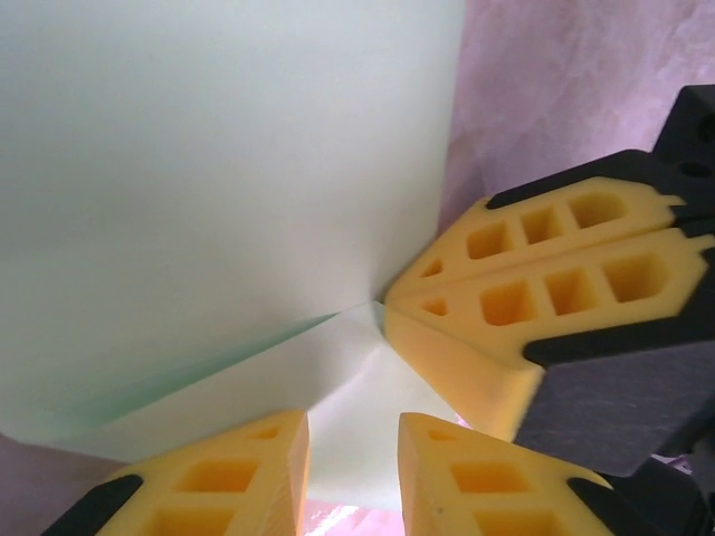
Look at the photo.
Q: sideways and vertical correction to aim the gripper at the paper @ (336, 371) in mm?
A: 4 mm left / 8 mm up
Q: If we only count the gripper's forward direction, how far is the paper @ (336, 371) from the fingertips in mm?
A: Roughly 11 mm
